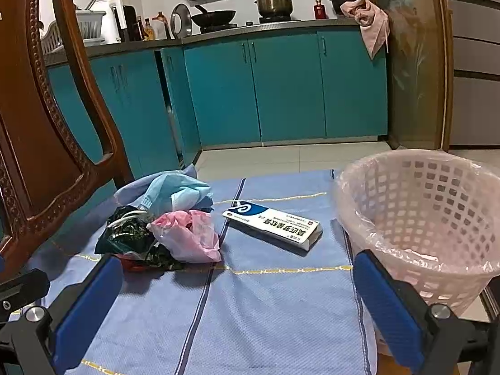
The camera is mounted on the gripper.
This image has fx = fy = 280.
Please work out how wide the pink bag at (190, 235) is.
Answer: 64 millimetres
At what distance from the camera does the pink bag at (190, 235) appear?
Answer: 278 millimetres
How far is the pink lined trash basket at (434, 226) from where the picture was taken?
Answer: 401 millimetres
